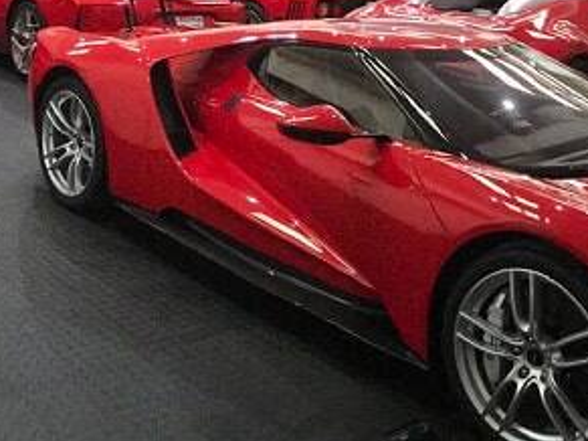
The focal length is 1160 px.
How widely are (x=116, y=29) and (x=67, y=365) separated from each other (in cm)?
477

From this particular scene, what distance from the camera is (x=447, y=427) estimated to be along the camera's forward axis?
11.4 ft

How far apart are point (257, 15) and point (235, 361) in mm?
7016

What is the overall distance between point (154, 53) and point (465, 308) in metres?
2.02

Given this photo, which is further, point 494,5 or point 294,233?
point 494,5

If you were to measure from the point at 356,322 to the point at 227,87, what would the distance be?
4.02 feet

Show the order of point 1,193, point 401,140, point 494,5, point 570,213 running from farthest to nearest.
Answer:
point 494,5
point 1,193
point 401,140
point 570,213

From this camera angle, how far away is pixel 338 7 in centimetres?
1102

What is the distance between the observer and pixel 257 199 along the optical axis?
4130 millimetres

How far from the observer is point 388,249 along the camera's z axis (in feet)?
11.6

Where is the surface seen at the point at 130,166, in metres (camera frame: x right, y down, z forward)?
(-0.67, -0.22, 4.82)

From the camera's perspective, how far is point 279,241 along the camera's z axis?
3.97 meters

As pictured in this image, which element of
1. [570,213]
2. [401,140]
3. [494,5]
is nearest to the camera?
[570,213]

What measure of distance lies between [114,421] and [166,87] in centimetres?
164

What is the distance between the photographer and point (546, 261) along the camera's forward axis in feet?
10.1

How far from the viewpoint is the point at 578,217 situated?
303 cm

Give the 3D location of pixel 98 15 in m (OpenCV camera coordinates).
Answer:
(-1.37, -1.44, 8.17)

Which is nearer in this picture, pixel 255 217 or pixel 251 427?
pixel 251 427

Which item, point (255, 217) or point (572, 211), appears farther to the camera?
point (255, 217)

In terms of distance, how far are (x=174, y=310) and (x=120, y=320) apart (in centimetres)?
21

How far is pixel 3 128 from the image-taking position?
292 inches

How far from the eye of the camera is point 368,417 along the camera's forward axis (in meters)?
3.54

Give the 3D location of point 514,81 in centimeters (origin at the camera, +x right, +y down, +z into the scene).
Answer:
(77, -49, 404)
